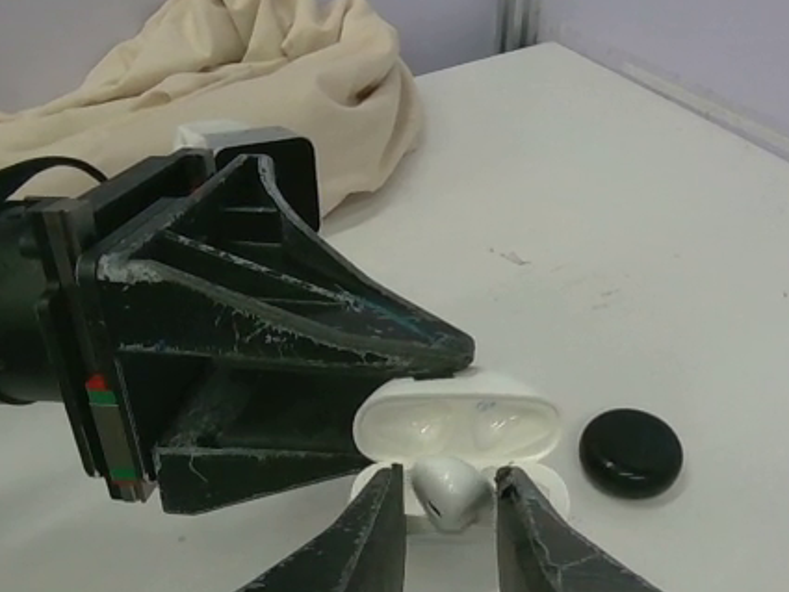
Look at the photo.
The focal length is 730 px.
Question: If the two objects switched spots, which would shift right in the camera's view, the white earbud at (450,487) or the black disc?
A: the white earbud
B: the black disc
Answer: A

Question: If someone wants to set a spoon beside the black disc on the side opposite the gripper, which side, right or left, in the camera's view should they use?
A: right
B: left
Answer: A

